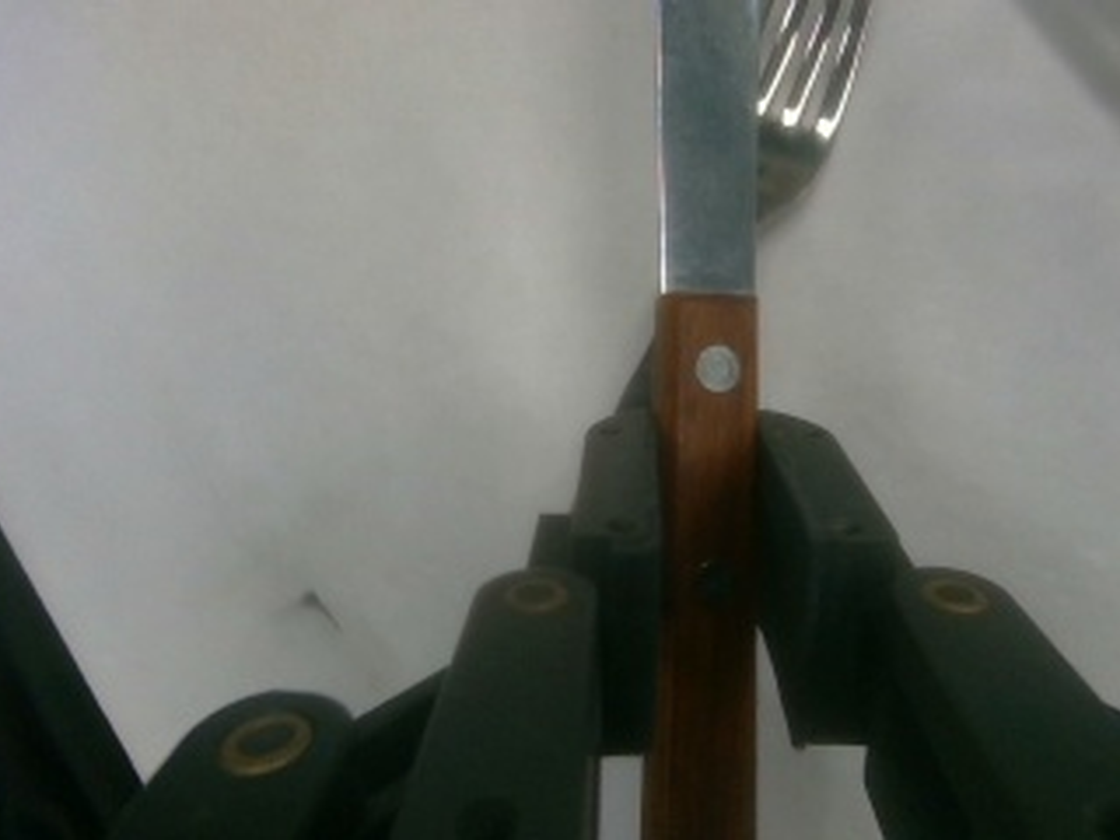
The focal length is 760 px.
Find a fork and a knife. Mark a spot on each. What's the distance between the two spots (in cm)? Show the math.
Fork: at (789, 138), depth ≈ 14.3 cm
Knife: at (701, 757), depth ≈ 8.8 cm
Difference in the image plane ≈ 9.5 cm
Depth difference = 14.3 − 8.8 = 5.5 cm
Distance = √(difference in the image plane² + depth difference²) = √(9.5² + 5.5²) = 11.0 cm
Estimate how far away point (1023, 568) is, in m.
0.135
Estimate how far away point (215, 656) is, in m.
0.145
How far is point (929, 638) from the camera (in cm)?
6.3
